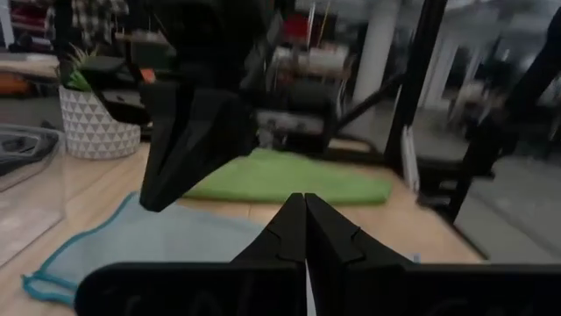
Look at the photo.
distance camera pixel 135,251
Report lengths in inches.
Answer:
12.9in
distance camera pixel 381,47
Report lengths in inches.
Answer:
172.0in
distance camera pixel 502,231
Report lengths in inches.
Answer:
82.4in
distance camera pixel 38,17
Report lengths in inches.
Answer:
125.2in
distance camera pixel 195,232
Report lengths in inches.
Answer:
14.8in
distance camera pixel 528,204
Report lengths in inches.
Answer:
102.9in
